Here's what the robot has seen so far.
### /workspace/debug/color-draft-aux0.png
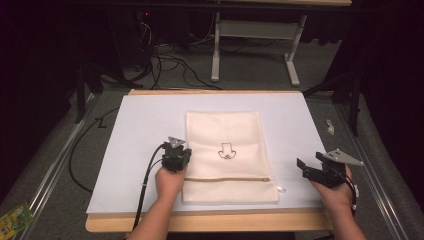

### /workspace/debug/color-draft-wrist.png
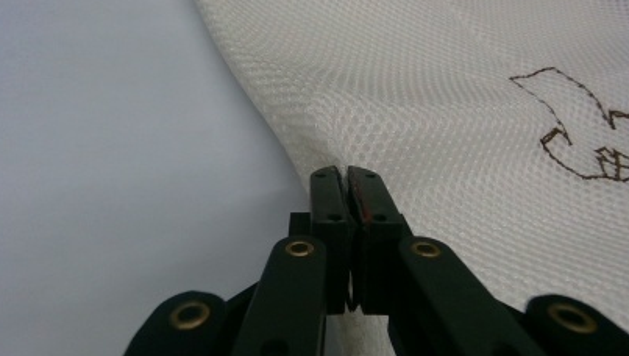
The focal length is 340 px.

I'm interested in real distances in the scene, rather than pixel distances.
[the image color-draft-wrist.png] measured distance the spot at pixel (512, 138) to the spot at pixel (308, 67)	10 cm.
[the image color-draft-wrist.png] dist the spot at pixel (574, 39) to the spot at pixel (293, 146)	20 cm.
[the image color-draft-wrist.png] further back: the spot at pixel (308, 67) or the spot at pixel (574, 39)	The spot at pixel (574, 39).
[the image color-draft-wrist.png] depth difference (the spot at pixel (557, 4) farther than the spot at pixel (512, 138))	6 cm.
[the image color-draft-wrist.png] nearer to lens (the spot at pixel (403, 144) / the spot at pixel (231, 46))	The spot at pixel (403, 144).
